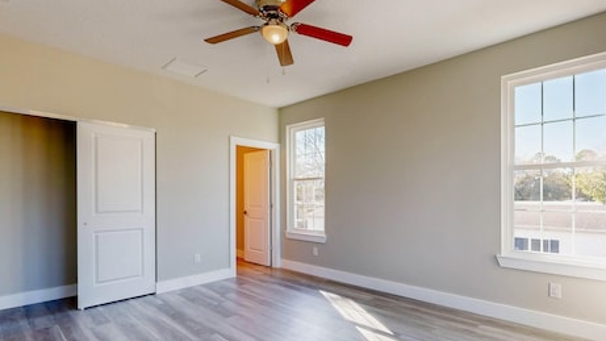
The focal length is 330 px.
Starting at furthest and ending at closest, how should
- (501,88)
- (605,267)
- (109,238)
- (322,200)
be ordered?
(322,200)
(109,238)
(501,88)
(605,267)

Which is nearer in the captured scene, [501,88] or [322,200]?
[501,88]

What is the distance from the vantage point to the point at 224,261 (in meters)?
4.82

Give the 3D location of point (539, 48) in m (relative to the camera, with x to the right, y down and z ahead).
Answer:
(2.15, -1.10, 2.88)

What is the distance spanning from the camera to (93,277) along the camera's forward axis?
3.77 meters

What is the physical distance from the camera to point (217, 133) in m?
4.90

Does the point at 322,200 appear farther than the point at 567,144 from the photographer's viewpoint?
Yes

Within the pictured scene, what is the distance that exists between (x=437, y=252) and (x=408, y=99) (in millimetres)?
1794

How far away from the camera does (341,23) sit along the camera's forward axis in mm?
2909

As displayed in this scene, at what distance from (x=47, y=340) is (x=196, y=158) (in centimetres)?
247

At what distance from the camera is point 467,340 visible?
2.51 m

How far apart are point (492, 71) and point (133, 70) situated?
3.98m

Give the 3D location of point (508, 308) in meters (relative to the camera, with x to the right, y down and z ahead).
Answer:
(1.95, 1.31, 2.86)

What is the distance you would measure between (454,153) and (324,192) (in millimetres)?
2044

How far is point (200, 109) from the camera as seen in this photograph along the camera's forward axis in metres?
4.75

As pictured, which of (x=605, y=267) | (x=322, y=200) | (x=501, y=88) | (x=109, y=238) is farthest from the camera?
(x=322, y=200)

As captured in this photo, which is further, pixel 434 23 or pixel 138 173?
pixel 138 173

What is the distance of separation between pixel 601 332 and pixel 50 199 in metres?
5.79

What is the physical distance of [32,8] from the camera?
2.96m

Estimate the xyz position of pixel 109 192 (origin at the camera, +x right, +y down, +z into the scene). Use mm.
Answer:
(-2140, 271, 3943)

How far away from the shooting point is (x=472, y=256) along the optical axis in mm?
3158

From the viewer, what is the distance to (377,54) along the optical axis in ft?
11.5

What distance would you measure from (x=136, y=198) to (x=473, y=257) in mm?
3855
